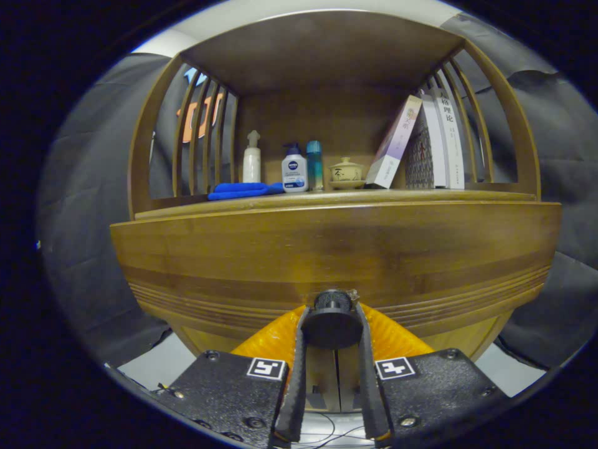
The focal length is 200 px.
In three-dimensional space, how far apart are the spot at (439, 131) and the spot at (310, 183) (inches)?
12.8 in

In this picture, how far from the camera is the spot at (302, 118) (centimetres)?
46.9 cm

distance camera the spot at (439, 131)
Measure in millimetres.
276 mm

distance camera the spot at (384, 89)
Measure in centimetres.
40.4 cm

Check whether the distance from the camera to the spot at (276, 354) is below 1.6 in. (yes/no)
No

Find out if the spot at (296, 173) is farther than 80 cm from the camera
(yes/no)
No

